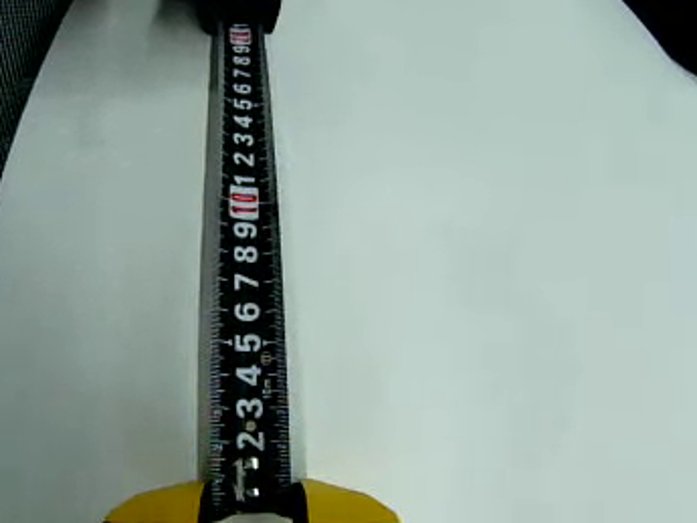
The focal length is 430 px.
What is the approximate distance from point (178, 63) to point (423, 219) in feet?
0.443

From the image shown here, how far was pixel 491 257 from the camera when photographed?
0.559 ft

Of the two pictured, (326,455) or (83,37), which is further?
(83,37)

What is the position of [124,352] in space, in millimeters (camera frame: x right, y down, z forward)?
(-73, 31, 125)

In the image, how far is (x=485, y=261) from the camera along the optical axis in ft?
0.554

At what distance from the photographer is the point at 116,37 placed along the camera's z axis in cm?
18.2

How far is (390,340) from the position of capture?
14.8 cm

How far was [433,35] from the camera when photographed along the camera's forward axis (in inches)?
8.85

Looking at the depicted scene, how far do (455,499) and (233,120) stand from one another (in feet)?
0.529

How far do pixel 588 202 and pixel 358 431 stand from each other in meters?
0.164

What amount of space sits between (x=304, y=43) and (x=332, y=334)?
148mm

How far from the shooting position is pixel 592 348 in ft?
0.546

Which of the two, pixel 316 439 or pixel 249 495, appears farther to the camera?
pixel 316 439

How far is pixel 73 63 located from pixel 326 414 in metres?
0.205

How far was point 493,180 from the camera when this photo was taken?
18.7 cm

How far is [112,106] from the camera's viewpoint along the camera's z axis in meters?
0.163

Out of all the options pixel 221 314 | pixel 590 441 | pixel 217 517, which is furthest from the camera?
pixel 590 441

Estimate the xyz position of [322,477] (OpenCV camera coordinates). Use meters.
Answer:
(-0.006, 0.069, 0.125)

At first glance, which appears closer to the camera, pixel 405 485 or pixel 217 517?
pixel 217 517

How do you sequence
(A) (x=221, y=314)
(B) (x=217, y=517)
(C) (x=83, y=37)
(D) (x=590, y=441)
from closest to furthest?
(B) (x=217, y=517) < (A) (x=221, y=314) < (D) (x=590, y=441) < (C) (x=83, y=37)

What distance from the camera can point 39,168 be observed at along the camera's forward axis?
0.470ft

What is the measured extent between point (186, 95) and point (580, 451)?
0.229m

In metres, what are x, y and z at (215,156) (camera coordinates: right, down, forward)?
(-0.049, -0.040, 0.151)
